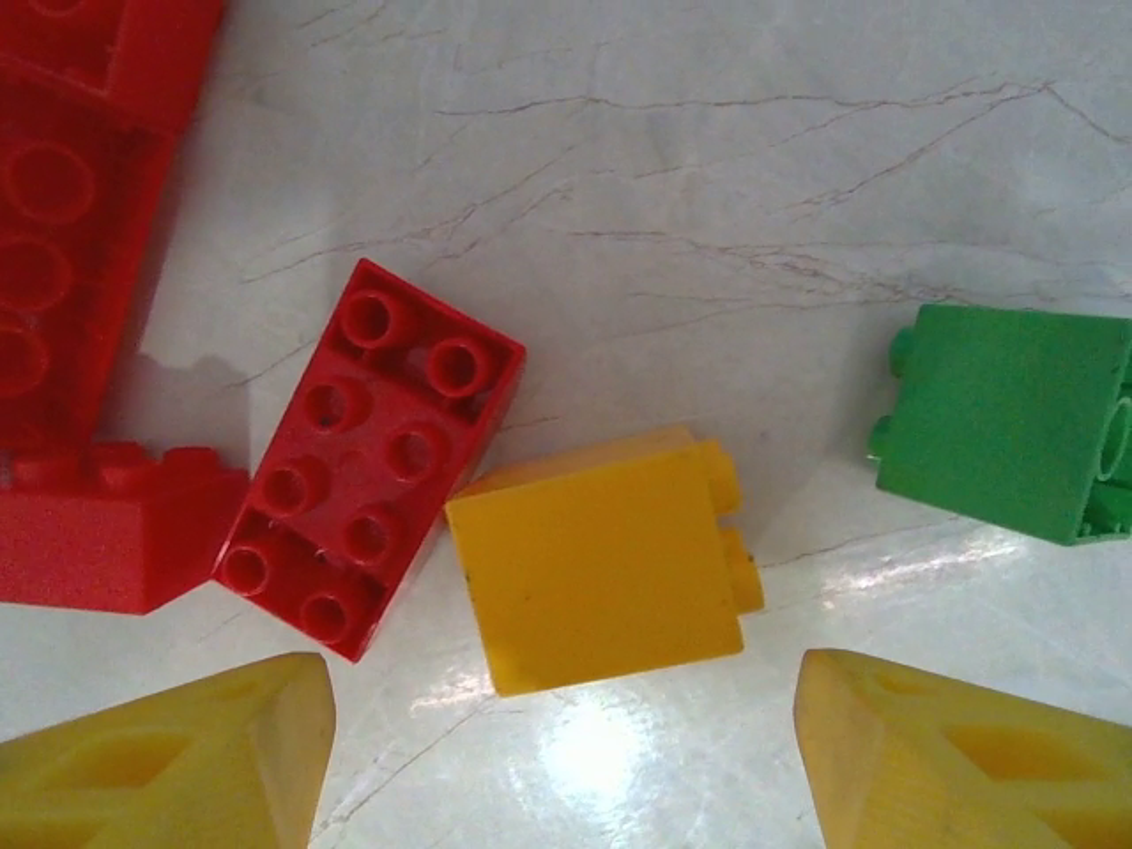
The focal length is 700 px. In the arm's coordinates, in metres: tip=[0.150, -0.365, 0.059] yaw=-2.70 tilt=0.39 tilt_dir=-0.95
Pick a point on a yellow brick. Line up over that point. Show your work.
Yellow brick: at (602, 566)
Where the gripper would land: (566, 655)
Offset right in the picture ≈ 0.006 m
Offset up in the picture ≈ 0.014 m
Picture right, in the arm's axes = (cos(yaw), sin(yaw)) = (cos(-2.70), sin(-2.70)) = (-0.904, -0.427)
Picture up, in the arm's axes = (-sin(yaw), cos(yaw)) = (0.427, -0.904)
Move = offset right * picture right + offset up * picture up = 0.006 * (-0.904, -0.427) + 0.014 * (0.427, -0.904) = (0.001, -0.015) m
Target = tip + move = (0.150, -0.365) + (0.001, -0.015) = (0.151, -0.380) m
Distance to move = sqrt(0.001^2 + (-0.015)^2) = 0.015 m
Lined up before moving (within 0.02 m)? 0.015 < 0.02, so yes
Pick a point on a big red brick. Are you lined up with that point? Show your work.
Big red brick: at (73, 195)
Where the gripper would land: (566, 655)
Offset right in the picture ≈ -0.086 m
Offset up in the picture ≈ 0.074 m
Picture right, in the arm's axes = (cos(yaw), sin(yaw)) = (cos(-2.70), sin(-2.70)) = (-0.904, -0.427)
Picture up, in the arm's axes = (-sin(yaw), cos(yaw)) = (0.427, -0.904)
Move = offset right * picture right + offset up * picture up = -0.086 * (-0.904, -0.427) + 0.074 * (0.427, -0.904) = (0.109, -0.030) m
Target = tip + move = (0.150, -0.365) + (0.109, -0.030) = (0.259, -0.395) m
Distance to move = sqrt(0.109^2 + (-0.030)^2) = 0.113 m
Lined up (within 0.02 m)? 0.113 >= 0.02, so no
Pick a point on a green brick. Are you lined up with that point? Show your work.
Green brick: at (1009, 416)
Where the gripper would land: (566, 655)
Offset right in the picture ≈ 0.065 m
Offset up in the picture ≈ 0.035 m
Picture right, in the arm's axes = (cos(yaw), sin(yaw)) = (cos(-2.70), sin(-2.70)) = (-0.904, -0.427)
Picture up, in the arm's axes = (-sin(yaw), cos(yaw)) = (0.427, -0.904)
Move = offset right * picture right + offset up * picture up = 0.065 * (-0.904, -0.427) + 0.035 * (0.427, -0.904) = (-0.044, -0.059) m
Target = tip + move = (0.150, -0.365) + (-0.044, -0.059) = (0.106, -0.424) m
Distance to move = sqrt((-0.044)^2 + (-0.059)^2) = 0.074 m
Lined up (within 0.02 m)? 0.074 >= 0.02, so no
